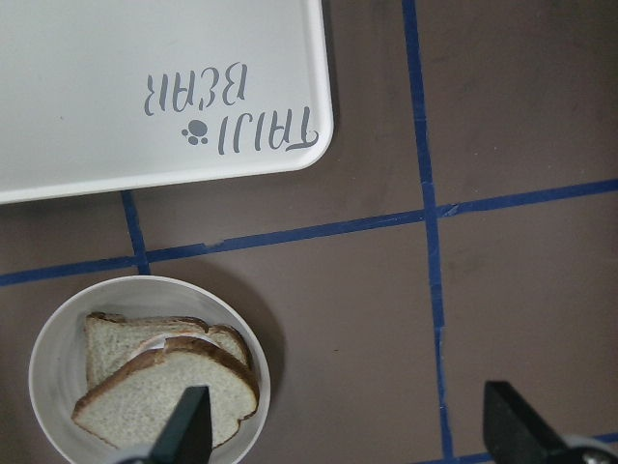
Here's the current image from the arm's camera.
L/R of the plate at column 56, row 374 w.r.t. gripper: left
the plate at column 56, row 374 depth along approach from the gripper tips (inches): 9
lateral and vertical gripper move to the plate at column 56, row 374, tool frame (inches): left: 9, down: 3
